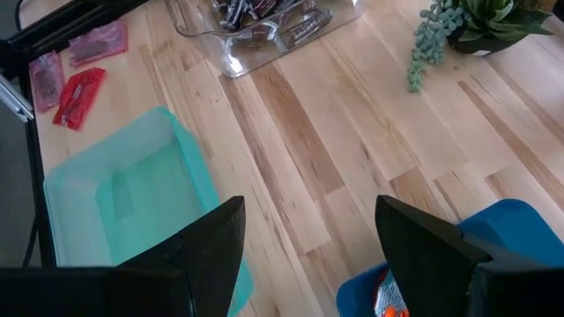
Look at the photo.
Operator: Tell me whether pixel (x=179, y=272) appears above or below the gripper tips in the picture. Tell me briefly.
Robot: Pixel (x=179, y=272) appears below the gripper tips in the picture.
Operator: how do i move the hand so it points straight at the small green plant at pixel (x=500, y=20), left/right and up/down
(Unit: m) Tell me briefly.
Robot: It needs 0.193 metres right and 0.084 metres up.
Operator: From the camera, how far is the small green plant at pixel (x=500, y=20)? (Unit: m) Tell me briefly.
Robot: Close to 0.272 metres.
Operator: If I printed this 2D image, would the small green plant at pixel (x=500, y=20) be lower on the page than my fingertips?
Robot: No.
